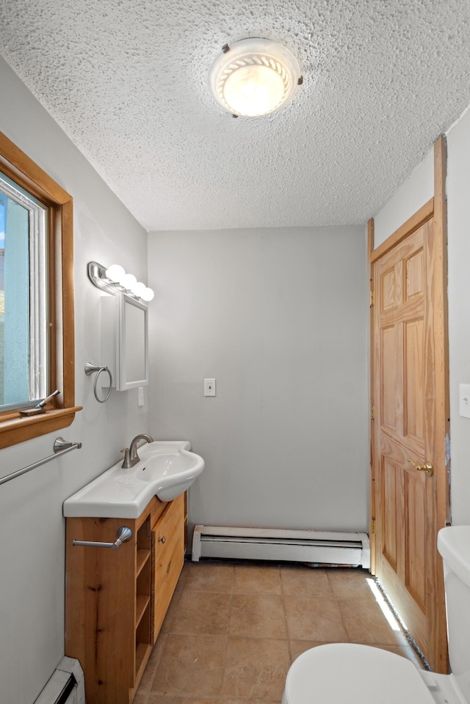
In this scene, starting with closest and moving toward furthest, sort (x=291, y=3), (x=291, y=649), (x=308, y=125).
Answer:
(x=291, y=3) → (x=308, y=125) → (x=291, y=649)

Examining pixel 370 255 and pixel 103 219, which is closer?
pixel 103 219

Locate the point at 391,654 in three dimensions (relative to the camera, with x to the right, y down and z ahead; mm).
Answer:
(461, 896, 1013)

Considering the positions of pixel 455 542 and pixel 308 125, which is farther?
pixel 308 125

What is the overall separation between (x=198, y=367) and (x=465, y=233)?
169 centimetres

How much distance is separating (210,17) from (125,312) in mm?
1245

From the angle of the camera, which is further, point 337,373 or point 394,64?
point 337,373

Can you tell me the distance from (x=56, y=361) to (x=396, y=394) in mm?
1685

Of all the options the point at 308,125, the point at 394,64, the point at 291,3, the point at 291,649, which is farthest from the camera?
the point at 291,649

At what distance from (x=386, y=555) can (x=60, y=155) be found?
2624mm

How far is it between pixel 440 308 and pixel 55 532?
1.76 metres

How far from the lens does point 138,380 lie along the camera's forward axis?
203 cm

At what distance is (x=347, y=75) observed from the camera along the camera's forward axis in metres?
1.10

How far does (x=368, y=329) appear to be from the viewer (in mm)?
2316

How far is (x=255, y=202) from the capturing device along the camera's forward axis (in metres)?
2.03

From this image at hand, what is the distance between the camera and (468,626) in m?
0.92

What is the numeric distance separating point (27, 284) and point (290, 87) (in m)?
1.13

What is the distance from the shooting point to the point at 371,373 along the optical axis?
226 centimetres

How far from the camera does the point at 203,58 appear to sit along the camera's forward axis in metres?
1.04

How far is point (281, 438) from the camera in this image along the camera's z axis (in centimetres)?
236

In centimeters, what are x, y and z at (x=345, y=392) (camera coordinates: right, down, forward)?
(75, 28, 234)

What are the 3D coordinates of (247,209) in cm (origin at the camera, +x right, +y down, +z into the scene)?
(8, -88, 212)

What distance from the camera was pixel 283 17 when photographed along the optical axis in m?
0.91
